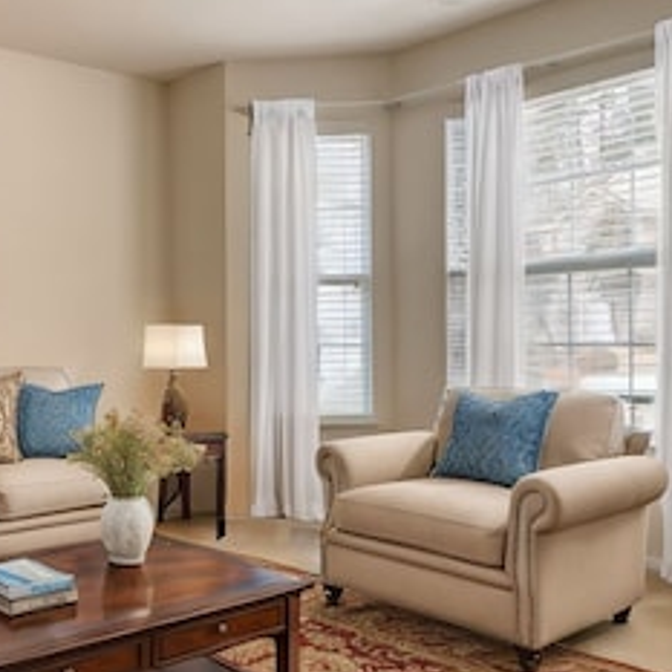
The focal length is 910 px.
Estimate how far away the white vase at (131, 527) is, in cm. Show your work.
Edges: (128, 496), (128, 567)
Real span ≈ 21.7 cm
Span in the image = 567 - 496 = 71 px
Depth = focal length * real span / span in the image = 910 * 21.7 / 71 = 278.1 cm
